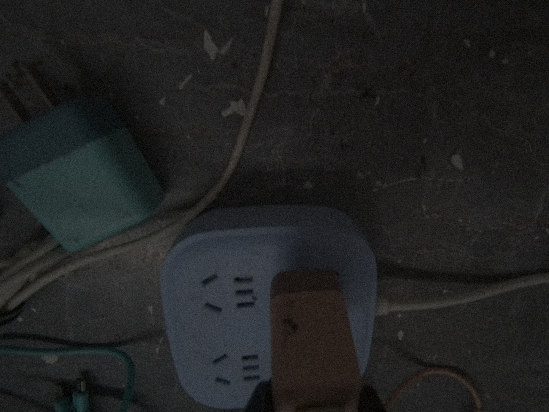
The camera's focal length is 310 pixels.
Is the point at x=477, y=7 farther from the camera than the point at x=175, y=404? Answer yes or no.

No

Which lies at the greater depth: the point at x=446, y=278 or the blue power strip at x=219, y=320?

The point at x=446, y=278

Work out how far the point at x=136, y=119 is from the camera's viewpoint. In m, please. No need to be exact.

0.14 meters

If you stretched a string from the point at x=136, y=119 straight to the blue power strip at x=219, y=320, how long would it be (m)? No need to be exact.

0.09 meters

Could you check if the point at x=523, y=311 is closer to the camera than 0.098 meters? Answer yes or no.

No

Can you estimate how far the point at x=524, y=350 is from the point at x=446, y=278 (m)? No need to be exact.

0.09 meters

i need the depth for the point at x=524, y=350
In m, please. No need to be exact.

0.19 meters

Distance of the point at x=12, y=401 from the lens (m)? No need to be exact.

0.20 meters

